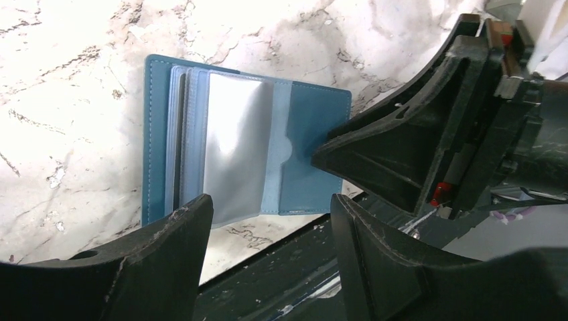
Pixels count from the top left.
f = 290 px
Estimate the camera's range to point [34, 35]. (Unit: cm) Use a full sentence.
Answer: In this image, the depth of point [34, 35] is roughly 14.8 centimeters.
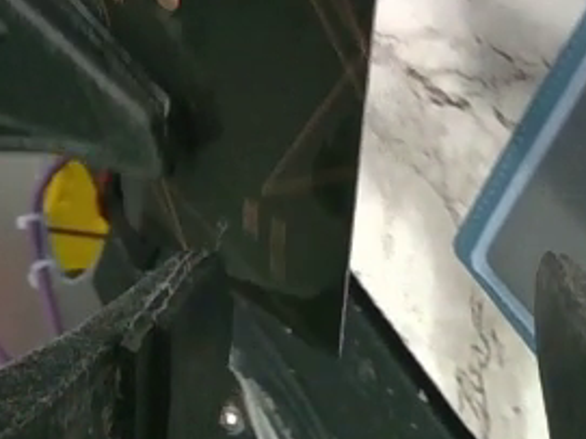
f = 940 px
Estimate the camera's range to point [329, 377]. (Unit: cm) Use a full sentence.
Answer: In this image, the depth of point [329, 377] is roughly 31.7 centimeters.
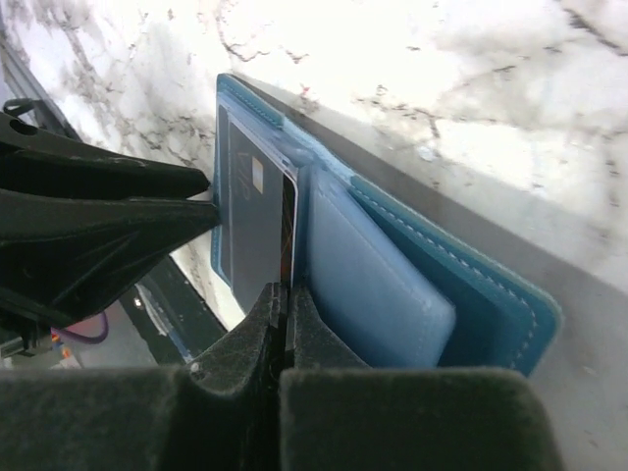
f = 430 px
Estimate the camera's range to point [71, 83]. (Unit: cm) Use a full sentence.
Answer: In this image, the depth of point [71, 83] is roughly 36.2 centimeters.
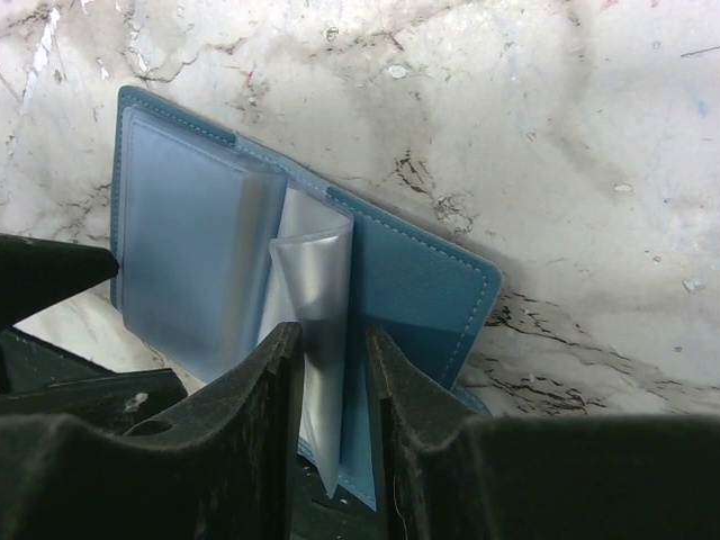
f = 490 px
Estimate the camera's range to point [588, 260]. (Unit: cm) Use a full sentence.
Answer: In this image, the depth of point [588, 260] is roughly 12.7 centimeters.
